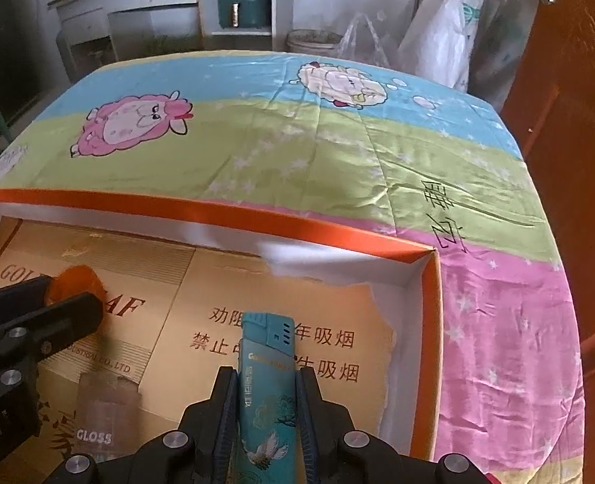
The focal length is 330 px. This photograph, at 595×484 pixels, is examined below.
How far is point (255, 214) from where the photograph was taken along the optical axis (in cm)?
14.0

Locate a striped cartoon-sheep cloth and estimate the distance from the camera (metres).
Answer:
(275, 142), 0.225 metres

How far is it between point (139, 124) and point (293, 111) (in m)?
0.130

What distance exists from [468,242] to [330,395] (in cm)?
12.8

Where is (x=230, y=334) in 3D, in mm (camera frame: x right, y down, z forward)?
(-28, 39, 134)

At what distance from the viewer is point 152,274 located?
0.495ft

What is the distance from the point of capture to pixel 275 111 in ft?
0.830

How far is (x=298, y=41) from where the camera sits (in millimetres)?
1378

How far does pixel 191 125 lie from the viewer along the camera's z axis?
0.240m

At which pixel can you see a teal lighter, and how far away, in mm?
[267, 406], 104 mm

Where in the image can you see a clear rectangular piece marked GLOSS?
(101, 417)

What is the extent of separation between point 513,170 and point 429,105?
10.4cm

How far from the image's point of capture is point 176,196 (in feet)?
0.621

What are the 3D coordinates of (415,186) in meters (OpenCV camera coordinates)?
(0.080, -0.039, 0.210)

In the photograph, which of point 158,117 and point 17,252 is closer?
point 17,252

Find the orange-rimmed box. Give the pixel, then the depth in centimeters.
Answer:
[429,332], 11.5 centimeters

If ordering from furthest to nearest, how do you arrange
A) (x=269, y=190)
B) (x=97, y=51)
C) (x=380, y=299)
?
(x=97, y=51) → (x=269, y=190) → (x=380, y=299)

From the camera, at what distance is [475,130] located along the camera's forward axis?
0.276 meters

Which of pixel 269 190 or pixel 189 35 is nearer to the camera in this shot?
pixel 269 190

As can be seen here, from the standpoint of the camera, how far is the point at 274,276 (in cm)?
15.4

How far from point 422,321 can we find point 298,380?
0.180 feet
